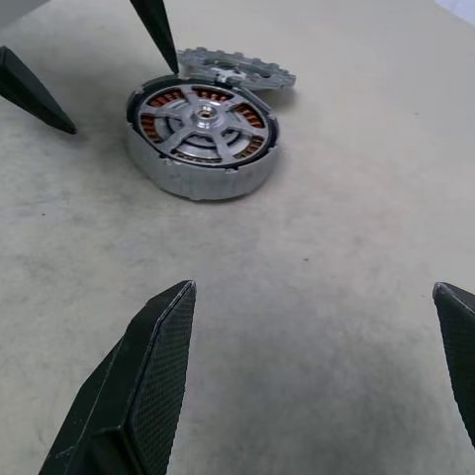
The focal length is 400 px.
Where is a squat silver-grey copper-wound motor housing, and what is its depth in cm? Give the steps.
Location: (202, 140)
Opposite edges: (128, 148), (278, 126)
Span in the image = sqrt((278 - 128)**2 + (148 - 126)**2) = 152 px
Real span ~ 8.9 cm
Depth = focal length * real span / span in the image = 400 * 8.9 / 152 = 23.4 cm
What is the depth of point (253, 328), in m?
0.175
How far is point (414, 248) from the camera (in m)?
0.231
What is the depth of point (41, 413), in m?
0.136
